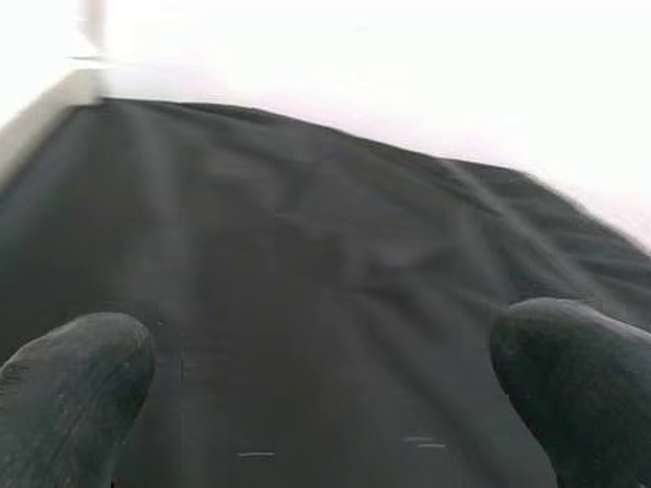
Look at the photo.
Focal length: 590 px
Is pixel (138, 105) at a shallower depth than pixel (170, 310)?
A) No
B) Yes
A)
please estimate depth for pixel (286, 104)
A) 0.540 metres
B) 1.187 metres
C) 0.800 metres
A)
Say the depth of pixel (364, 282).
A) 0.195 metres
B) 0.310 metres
B)
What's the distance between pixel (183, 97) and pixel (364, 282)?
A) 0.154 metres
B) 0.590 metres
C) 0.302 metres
C)
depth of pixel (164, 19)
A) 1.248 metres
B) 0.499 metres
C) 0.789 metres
B)
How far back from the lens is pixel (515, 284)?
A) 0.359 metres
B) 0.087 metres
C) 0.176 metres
A)
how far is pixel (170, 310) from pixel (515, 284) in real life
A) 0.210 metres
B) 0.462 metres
A)
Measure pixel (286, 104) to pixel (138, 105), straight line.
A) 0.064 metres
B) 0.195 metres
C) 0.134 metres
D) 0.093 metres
C)
